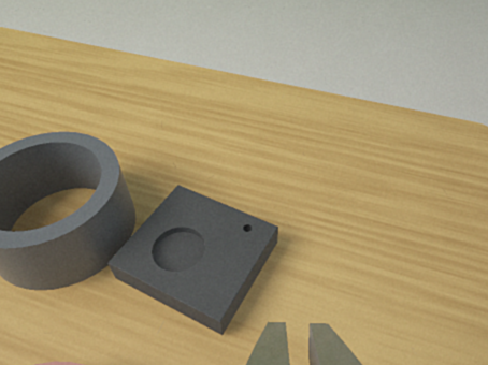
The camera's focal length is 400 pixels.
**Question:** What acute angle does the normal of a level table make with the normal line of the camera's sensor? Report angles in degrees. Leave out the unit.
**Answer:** 43

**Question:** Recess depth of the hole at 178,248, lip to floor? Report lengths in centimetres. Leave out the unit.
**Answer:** 0.6

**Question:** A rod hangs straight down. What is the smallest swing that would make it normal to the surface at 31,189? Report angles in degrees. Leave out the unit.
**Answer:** 90

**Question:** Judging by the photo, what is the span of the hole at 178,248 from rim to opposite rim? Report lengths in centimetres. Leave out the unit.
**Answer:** 3.4

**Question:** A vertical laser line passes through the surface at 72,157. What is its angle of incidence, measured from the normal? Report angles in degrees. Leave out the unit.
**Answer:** 90

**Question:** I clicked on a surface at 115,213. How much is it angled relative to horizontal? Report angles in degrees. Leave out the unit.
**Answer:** 90

